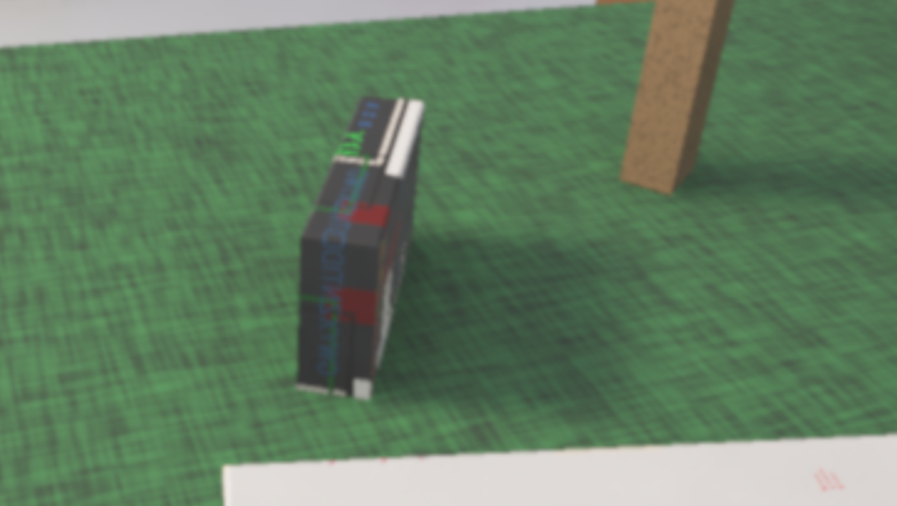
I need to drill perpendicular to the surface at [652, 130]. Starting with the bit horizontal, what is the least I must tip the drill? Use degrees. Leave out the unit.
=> 0
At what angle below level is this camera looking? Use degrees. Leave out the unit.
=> 31
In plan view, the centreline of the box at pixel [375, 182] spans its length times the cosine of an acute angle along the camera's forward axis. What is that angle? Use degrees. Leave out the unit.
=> 3
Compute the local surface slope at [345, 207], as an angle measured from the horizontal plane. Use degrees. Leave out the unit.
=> 0
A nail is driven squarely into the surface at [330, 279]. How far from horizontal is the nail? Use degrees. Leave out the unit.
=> 0
